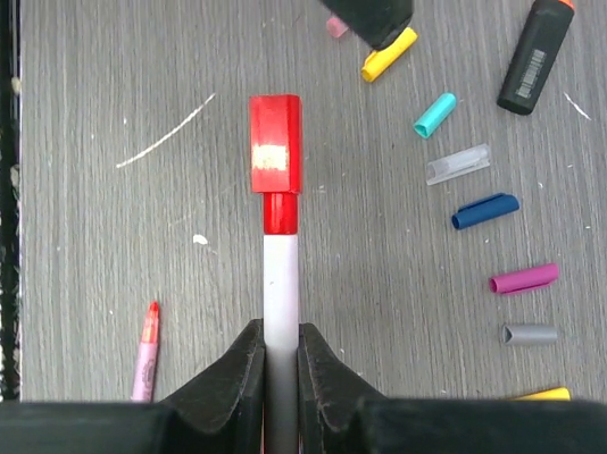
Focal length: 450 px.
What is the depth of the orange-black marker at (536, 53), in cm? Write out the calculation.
Real size ≈ 2.6 cm
Opposite edges: (517, 46), (554, 61)
Size in the image = √((554 - 517)² + (61 - 46)²) = 40 px
Distance from the camera = focal length · real size / size in the image = 450 · 2.6 / 40 = 29.2 cm
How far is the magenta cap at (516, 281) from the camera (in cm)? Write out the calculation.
Real size ≈ 4.4 cm
Opposite edges: (490, 288), (559, 272)
Size in the image = √((559 - 490)² + (288 - 272)²) = 71 px
Distance from the camera = focal length · real size / size in the image = 450 · 4.4 / 71 = 27.9 cm
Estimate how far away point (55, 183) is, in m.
0.286
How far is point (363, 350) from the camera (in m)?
0.286
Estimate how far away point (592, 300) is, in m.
0.294
